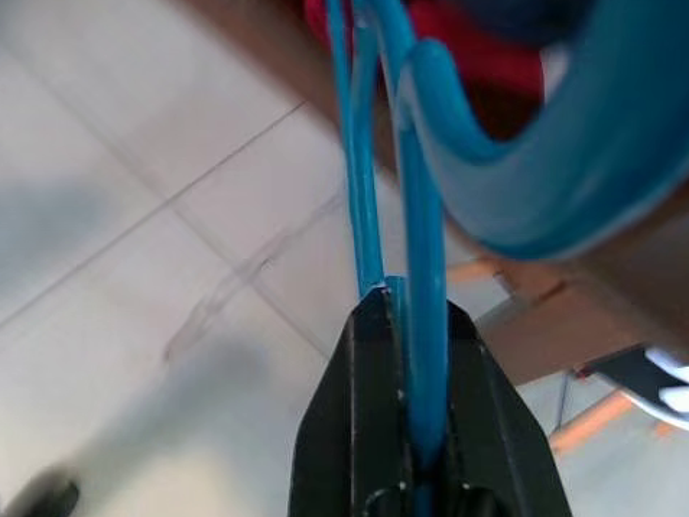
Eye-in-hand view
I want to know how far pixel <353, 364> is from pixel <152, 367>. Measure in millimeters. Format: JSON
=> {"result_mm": 871}
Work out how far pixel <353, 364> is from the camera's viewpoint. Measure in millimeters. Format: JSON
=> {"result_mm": 79}
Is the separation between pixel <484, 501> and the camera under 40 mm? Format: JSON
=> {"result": false}
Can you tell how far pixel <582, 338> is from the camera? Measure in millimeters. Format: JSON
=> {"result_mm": 270}
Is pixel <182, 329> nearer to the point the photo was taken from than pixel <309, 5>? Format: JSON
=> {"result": false}
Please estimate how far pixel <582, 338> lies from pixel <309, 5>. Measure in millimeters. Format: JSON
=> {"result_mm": 189}
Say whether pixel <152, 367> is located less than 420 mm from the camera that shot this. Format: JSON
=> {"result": false}
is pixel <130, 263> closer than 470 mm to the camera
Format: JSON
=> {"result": false}
